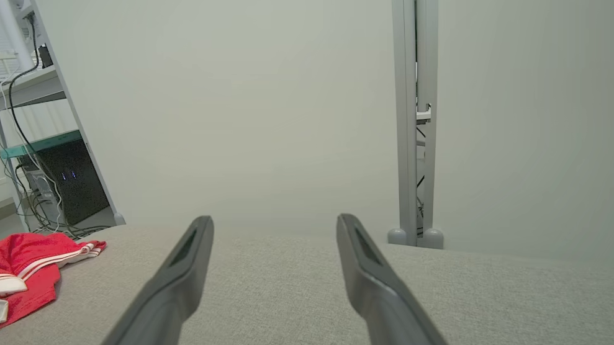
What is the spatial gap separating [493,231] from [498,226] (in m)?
0.015

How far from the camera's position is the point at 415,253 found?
0.407m

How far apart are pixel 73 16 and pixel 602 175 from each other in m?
1.241

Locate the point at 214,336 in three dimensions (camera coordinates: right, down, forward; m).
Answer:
(-0.087, 0.154, 0.278)

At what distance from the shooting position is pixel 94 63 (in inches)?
31.92

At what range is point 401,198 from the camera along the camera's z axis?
66.7 cm

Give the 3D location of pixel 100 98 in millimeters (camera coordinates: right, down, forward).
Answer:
(-624, -225, 852)

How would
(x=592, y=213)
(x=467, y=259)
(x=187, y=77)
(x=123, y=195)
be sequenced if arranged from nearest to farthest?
(x=467, y=259) → (x=592, y=213) → (x=187, y=77) → (x=123, y=195)

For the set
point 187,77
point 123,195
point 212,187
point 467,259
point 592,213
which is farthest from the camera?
point 123,195

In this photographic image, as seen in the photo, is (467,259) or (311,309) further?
(467,259)

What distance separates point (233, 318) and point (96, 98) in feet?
2.877

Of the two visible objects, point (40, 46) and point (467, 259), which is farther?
point (40, 46)

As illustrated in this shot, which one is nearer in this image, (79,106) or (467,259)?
(467,259)

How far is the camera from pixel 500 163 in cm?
58.4

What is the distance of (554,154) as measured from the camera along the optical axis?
54.9 cm

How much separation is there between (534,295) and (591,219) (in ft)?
1.234

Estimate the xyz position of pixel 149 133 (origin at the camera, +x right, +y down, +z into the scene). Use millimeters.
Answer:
(-452, -114, 835)

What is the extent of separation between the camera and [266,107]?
2.265ft

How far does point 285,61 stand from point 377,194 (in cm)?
34.3

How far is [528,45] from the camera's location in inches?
20.02

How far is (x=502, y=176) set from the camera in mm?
590

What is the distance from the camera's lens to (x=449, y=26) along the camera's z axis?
0.537 meters

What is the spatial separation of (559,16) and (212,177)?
757 mm
